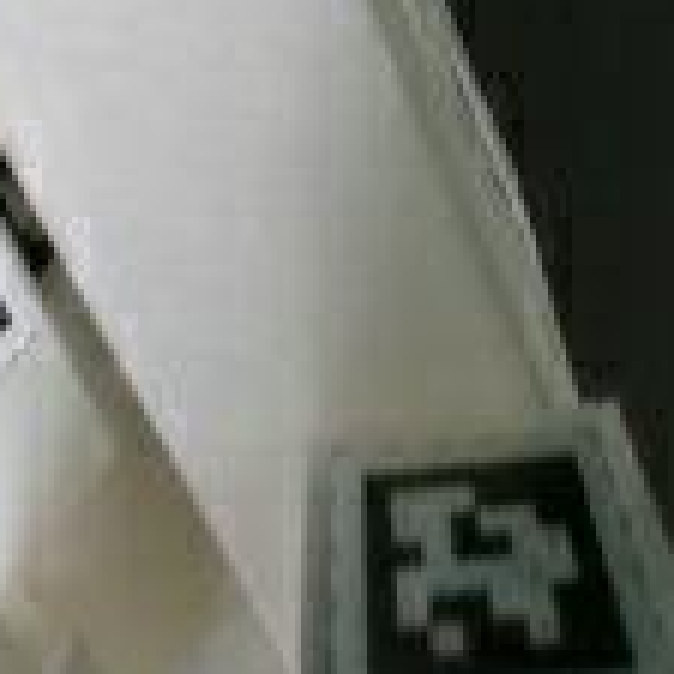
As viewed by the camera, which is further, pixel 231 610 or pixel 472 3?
pixel 472 3

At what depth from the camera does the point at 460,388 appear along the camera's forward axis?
106mm

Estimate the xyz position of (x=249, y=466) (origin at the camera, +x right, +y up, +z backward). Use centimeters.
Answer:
(-1.0, -0.8, -10.9)

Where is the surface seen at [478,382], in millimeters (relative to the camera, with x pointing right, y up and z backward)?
(16, -3, -106)

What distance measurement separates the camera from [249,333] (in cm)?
10.6

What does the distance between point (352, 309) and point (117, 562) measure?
0.359 feet

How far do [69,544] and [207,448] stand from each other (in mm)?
109

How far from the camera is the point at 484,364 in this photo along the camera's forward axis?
10.5cm

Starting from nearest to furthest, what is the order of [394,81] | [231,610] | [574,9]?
[394,81] < [231,610] < [574,9]

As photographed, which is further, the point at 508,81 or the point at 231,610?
the point at 508,81

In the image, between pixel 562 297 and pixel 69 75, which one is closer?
pixel 69 75

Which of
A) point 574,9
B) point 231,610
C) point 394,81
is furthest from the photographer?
point 574,9

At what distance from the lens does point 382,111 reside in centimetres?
10.0

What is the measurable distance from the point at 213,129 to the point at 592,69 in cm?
11.2

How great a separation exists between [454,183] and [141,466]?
0.401 feet

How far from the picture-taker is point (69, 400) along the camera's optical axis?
0.673ft

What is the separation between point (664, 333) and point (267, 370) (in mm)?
125

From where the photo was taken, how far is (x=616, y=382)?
20.6cm

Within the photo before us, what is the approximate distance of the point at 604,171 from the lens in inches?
7.69

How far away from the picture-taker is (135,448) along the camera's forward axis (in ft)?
0.685

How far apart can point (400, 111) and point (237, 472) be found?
30mm

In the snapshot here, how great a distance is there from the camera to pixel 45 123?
102 millimetres

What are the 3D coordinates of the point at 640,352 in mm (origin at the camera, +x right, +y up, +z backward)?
(67, -2, -204)
